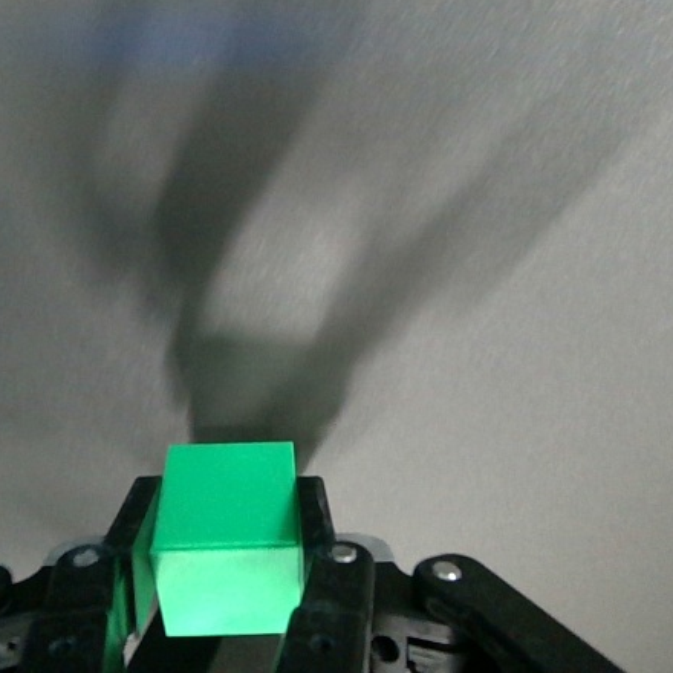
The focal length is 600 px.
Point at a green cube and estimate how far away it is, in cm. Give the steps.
Location: (227, 557)
Edge pixels: (224, 443), (228, 633)
Size in the image = √((228 - 224)² + (633 - 443)²) = 190 px
Real size ≈ 4.5 cm
Distance = focal length × real size / size in the image = 600 × 4.5 / 190 = 14.2 cm
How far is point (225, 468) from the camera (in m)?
0.151
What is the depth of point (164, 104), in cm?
13.8
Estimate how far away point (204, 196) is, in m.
0.148
